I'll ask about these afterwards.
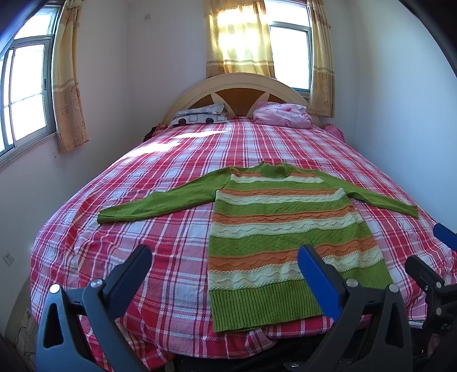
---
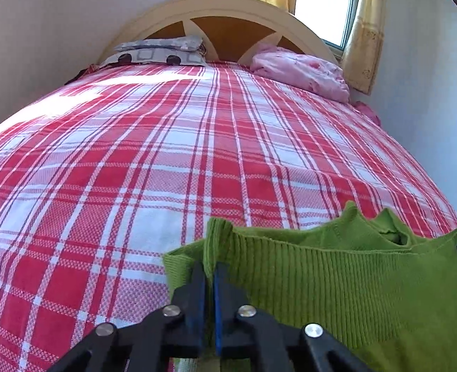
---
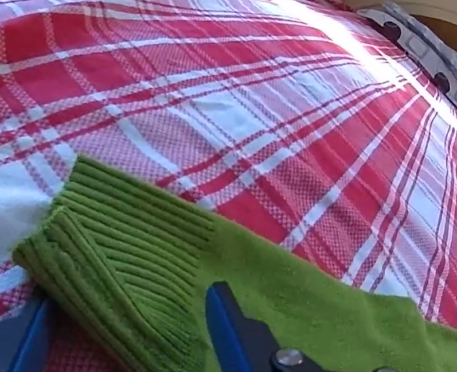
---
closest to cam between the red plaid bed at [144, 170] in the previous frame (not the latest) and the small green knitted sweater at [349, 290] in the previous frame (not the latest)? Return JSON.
{"answer": "small green knitted sweater"}
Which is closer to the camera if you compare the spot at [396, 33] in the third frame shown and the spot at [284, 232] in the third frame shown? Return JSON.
{"answer": "spot at [284, 232] in the third frame shown"}
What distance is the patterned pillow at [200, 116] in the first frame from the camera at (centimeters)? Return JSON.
{"answer_cm": 159.5}
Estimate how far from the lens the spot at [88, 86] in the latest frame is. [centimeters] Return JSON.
{"answer_cm": 17.5}
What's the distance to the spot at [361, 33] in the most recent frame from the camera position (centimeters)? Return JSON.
{"answer_cm": 86.3}
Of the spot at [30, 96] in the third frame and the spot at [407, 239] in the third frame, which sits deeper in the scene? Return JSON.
{"answer": "spot at [407, 239] in the third frame"}
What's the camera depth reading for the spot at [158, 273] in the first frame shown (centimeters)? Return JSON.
{"answer_cm": 29.5}
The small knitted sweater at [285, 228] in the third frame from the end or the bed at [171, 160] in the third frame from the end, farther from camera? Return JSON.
{"answer": "bed"}
